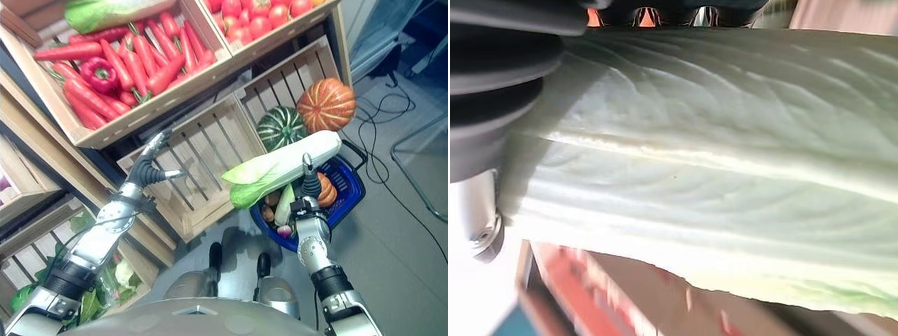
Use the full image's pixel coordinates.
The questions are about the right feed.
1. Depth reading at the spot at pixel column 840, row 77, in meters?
Roughly 0.079 meters from the viewpoint.
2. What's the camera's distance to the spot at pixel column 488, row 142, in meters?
The depth is 0.060 meters.
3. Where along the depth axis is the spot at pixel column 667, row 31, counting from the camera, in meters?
Estimated at 0.089 meters.
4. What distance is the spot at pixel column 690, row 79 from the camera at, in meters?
0.079 meters, roughly.
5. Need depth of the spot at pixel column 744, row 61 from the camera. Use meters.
It's about 0.082 meters away.
